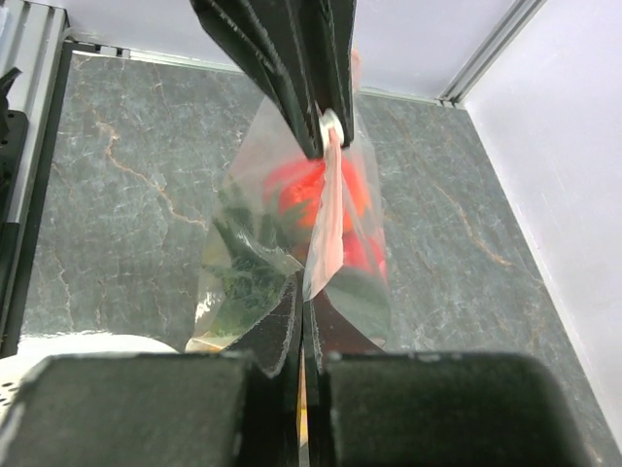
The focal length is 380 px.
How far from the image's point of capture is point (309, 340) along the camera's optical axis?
88mm

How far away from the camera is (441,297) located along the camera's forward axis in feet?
1.745

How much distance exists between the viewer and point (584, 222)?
22.55 inches

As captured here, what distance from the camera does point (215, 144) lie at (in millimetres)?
532

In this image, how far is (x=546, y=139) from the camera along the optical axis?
0.632 meters

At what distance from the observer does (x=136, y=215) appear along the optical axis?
17.56 inches

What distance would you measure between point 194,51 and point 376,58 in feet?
1.106

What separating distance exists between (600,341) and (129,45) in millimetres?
843

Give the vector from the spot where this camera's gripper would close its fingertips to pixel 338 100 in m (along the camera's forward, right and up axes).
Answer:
(0.001, 0.014, 0.073)

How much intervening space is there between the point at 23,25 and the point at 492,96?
786mm

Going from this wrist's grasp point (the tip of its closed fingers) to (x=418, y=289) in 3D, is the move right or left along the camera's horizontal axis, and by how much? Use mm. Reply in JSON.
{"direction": "right", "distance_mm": 153}

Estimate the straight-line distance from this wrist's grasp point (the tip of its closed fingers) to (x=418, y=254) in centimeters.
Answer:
43.7

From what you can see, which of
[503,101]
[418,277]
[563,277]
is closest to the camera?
[418,277]

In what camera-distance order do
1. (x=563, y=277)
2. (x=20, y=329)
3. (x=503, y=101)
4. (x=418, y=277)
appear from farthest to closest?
1. (x=503, y=101)
2. (x=563, y=277)
3. (x=418, y=277)
4. (x=20, y=329)

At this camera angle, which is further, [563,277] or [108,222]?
[563,277]

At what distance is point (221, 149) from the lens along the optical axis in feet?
1.743

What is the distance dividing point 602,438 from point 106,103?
0.804 meters

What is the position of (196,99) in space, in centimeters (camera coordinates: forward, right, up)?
(56.0, -16.7, 19.9)

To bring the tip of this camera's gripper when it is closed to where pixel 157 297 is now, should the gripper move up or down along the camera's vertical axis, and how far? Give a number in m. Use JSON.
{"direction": "down", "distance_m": 0.047}

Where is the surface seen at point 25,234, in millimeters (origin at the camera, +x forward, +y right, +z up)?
(399, -301, -1)

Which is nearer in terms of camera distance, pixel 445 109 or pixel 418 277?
pixel 418 277

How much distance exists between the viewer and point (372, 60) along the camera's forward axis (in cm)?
73.0

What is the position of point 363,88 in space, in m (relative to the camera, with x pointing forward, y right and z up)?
(0.720, 0.104, 0.278)

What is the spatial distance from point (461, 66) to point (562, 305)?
0.496 metres

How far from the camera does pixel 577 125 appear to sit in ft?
1.922

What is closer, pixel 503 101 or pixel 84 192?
pixel 84 192

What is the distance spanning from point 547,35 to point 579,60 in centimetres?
8.4
